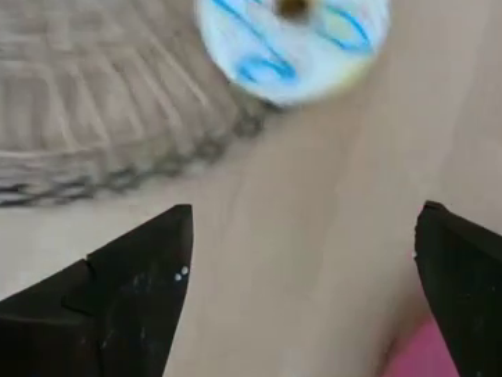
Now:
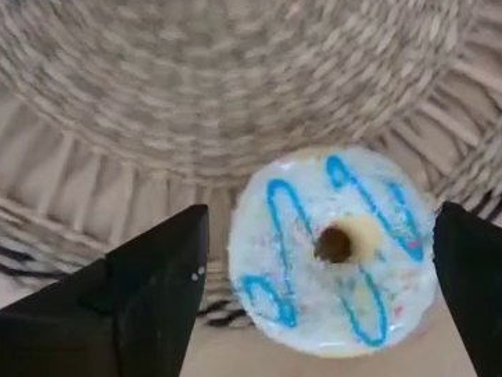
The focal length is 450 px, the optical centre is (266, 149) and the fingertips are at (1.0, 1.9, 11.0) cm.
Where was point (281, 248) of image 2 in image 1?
[250, 28]
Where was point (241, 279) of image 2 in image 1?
[235, 68]
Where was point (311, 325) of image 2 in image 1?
[308, 65]
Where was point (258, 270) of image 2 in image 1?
[243, 54]
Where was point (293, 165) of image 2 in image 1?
out of view
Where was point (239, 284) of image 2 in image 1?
[235, 74]
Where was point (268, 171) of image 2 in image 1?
out of view
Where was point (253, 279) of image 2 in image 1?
[243, 62]
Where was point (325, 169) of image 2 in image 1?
out of view
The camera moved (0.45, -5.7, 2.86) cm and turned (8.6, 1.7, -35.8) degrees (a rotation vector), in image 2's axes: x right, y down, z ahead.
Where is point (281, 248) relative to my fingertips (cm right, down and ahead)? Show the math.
Match in image 1: (250, 28)
Lens distortion: small
With the camera's turn undone = (250, 28) rotated by (-8.6, -1.7, 35.8) degrees = (290, 103)
Shift in y = 103 - 248 = -145 px
Pixels from centre = 103 - 149 = -46 px
Depth = (focal length * move down - pixels from centre * move ahead) / shift = (450 * (-5.7) - (-46) * 2.86) / (-145) = (-2565 - (-131.56)) / (-145) = -2433.44 / (-145) = 16.8 cm
Right of the camera = (x - centre x) * depth / focal length = (281 - 266) * 16.8 / 450 = 0.6 cm
Down from the camera = (y - centre y) * depth / focal length = (248 - 149) * 16.8 / 450 = 3.7 cm
From the fingertips = (right, down, depth) - fingertips = (0.6, 3.7, 16.8) - (1.0, 1.9, 11.0) = (-0.4, 1.8, 5.8) cm
Would closing now pinch that exact spot? no
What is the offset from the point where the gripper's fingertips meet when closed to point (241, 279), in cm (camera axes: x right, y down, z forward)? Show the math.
Match in image 1: (235, 68)
Lens distortion: small
With the camera's turn undone = (235, 68) rotated by (-8.6, -1.7, 35.8) degrees = (255, 125)
Shift in y = 125 - 279 = -154 px
Pixels from centre = 125 - 149 = -24 px
Depth = (focal length * move down - pixels from centre * move ahead) / shift = (450 * (-5.7) - (-24) * 2.86) / (-154) = (-2565 - (-68.64)) / (-154) = -2496.36 / (-154) = 16.2 cm
Right of the camera = (x - centre x) * depth / focal length = (241 - 266) * 16.2 / 450 = -0.9 cm
Down from the camera = (y - centre y) * depth / focal length = (279 - 149) * 16.2 / 450 = 4.7 cm
From the fingertips = (right, down, depth) - fingertips = (-0.9, 4.7, 16.2) - (1.0, 1.9, 11.0) = (-1.9, 2.8, 5.2) cm
Would closing now pinch that exact spot? no
